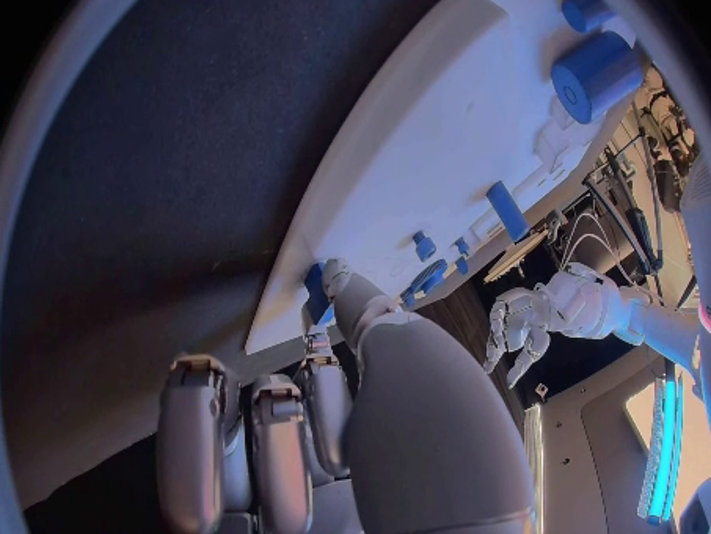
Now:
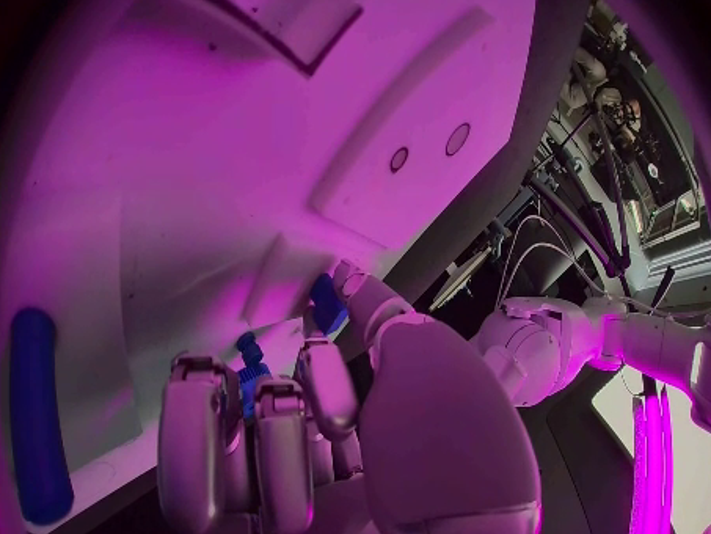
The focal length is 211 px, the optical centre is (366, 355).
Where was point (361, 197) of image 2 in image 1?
[526, 192]
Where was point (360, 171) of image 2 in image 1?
[531, 185]
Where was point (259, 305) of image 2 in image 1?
[484, 222]
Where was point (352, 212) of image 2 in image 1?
[521, 197]
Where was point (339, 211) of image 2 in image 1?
[519, 196]
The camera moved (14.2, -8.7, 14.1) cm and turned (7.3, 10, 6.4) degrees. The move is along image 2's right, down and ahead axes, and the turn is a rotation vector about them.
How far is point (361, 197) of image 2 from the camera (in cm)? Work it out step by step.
Same point in image 1: (526, 192)
Lens distortion: too large to triangulate
Estimated depth ~ 9.3 cm
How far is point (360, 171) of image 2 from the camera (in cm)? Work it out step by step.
Same point in image 1: (531, 185)
Lens distortion: too large to triangulate
Estimated depth ~ 7.9 cm
